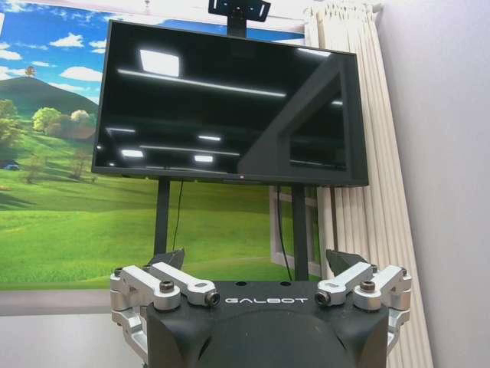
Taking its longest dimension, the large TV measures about 94 cm.
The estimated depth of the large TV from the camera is 104 cm.
